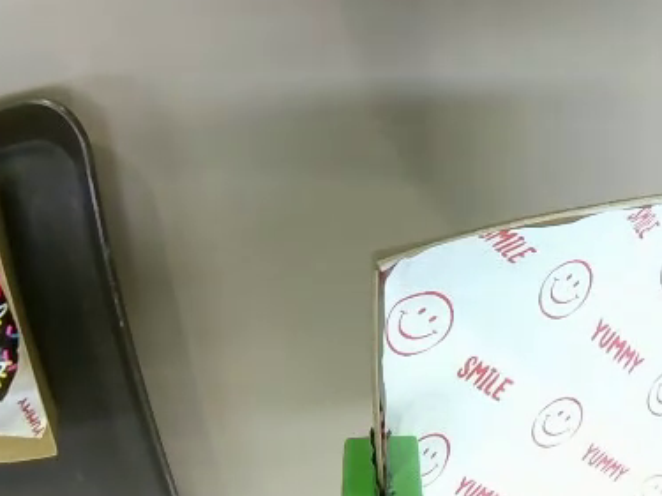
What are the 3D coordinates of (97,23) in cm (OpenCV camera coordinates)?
(-11.1, -10.5, 27.6)

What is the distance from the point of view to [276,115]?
0.289m

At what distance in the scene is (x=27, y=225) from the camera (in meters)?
0.296

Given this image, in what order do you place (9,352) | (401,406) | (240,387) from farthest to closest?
(240,387)
(9,352)
(401,406)

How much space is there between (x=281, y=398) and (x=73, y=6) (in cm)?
22.1

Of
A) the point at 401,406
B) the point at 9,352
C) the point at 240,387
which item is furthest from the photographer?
the point at 240,387

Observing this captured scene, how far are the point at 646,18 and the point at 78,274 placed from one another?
0.311 metres

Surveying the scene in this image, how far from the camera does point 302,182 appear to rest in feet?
0.974

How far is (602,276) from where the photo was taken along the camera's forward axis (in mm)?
167

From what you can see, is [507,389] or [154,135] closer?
[507,389]

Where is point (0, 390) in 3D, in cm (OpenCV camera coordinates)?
(-16.4, 6.7, 28.0)

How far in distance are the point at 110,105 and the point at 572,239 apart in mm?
219

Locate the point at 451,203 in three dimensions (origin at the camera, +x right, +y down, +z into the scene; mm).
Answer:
(57, -21, 301)

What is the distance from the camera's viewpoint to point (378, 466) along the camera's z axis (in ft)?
0.411

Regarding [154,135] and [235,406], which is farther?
[235,406]

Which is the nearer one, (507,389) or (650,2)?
(507,389)

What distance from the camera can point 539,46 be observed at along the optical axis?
11.13 inches

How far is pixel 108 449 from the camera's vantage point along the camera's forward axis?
326 mm

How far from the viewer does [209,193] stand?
0.297 meters

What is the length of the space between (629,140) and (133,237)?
25.0 cm

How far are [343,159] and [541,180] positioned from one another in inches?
3.81

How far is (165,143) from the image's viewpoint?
0.954ft

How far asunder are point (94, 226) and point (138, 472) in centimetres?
13.8
